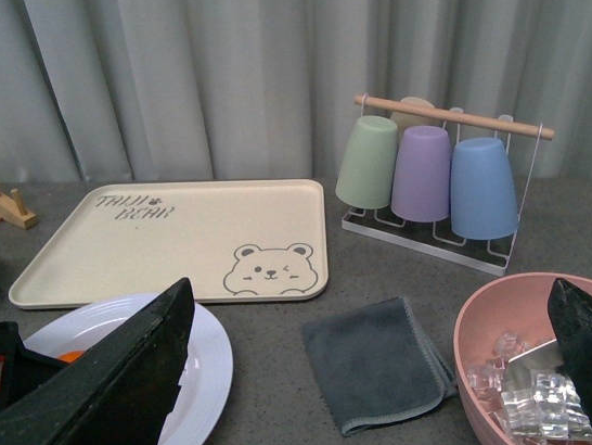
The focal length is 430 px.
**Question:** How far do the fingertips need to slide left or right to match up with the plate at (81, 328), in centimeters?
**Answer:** From here, 25.9 cm left.

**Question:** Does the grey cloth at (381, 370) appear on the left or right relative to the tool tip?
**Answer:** That's right.

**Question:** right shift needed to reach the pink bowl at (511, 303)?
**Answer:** Yep

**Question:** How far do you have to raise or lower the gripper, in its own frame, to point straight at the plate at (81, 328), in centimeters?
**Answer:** The gripper should go 26.9 cm down.

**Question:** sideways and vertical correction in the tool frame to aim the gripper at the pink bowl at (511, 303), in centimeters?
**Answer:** It's 16.3 cm right and 22.1 cm down.

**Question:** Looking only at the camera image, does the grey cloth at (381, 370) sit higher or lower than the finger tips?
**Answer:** In the camera image, the grey cloth at (381, 370) appears lower than the finger tips.

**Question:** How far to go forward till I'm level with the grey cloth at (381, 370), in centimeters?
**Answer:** 19.7 cm forward.

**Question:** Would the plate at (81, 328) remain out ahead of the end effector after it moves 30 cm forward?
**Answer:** Nope

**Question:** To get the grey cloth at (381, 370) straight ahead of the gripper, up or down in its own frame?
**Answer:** Move the gripper down.

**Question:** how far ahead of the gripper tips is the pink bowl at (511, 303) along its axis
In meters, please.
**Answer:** 0.220 m ahead.

